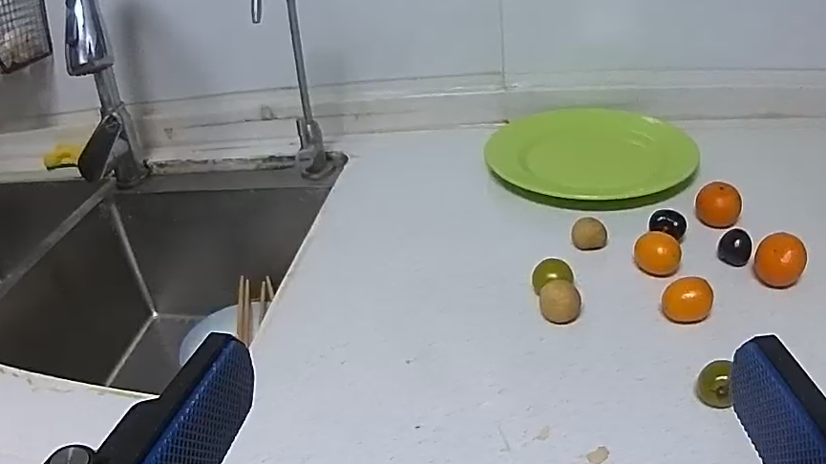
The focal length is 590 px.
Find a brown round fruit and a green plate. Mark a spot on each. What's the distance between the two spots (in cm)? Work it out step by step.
Brown round fruit: at (559, 298), depth: about 37.7 cm
Green plate: at (591, 151), depth: about 61.8 cm
Difference in the image plane: about 12.2 cm
Depth difference = 61.8 - 37.7 = 24.1 cm
Distance = sqrt(difference in the image plane^2 + depth difference^2) = sqrt(12.2^2 + 24.1^2) = 27.0 cm
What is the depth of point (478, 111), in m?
0.709
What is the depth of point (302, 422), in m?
0.308
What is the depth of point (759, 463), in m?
0.261
